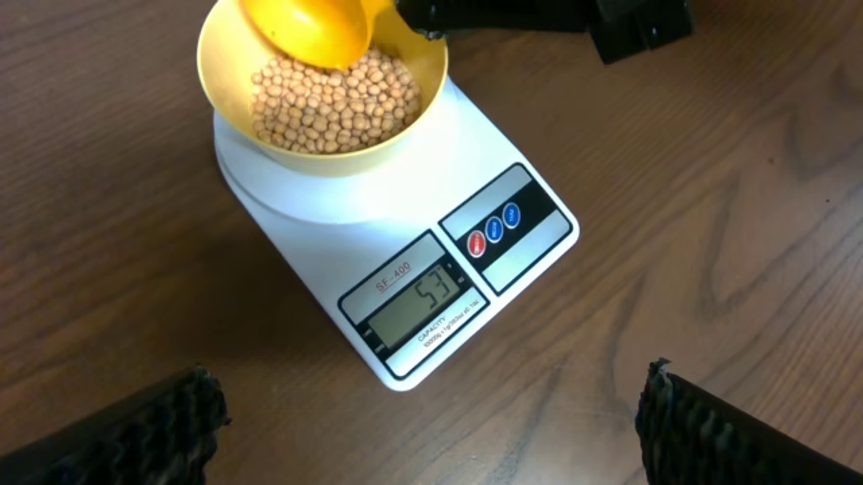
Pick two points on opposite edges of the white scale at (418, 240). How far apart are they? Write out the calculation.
Physical size ≈ 15.0 cm
Edge pixels: (294, 269), (479, 112)
Size in the image = √((479 − 294)² + (269 − 112)²) = 243 px
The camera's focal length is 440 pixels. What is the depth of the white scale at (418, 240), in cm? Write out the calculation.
Distance from the camera = focal length × physical size ÷ size in the image = 440 × 15.0 ÷ 243 = 27.2 cm
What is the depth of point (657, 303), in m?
0.277
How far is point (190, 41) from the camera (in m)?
0.303
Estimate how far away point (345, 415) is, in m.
0.238
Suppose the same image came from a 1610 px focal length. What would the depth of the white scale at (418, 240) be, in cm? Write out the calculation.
Distance from the camera = focal length × physical size ÷ size in the image = 1610 × 15.0 ÷ 243 = 99.4 cm
